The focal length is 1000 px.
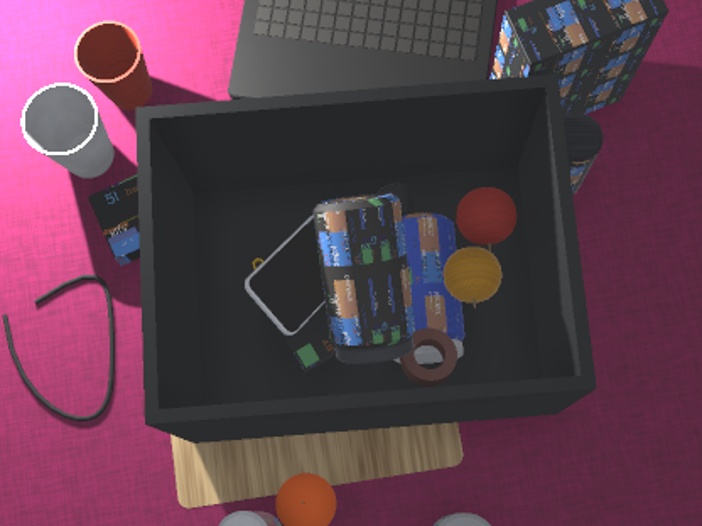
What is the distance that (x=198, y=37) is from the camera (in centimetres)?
121.5

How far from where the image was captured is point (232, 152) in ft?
3.440

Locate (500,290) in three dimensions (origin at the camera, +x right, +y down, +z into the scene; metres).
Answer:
(0.168, 0.032, 1.117)

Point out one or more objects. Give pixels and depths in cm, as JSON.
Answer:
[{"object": "box", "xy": [584, 36], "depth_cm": 96.6}, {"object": "cup", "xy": [113, 59], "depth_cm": 117.5}]

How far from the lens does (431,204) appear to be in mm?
1146

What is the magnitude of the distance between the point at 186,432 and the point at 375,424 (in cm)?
19.6

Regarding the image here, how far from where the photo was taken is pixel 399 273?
94.0 centimetres

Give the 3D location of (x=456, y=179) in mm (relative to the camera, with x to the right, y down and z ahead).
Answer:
(122, -96, 1152)

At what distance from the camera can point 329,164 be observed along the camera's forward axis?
110.2 cm

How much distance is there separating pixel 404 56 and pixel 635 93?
275 millimetres

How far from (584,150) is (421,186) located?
209 millimetres

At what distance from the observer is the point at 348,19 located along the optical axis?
3.932ft

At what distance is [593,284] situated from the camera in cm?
111.8

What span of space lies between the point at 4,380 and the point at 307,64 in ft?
1.642

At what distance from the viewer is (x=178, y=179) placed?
1.069 meters
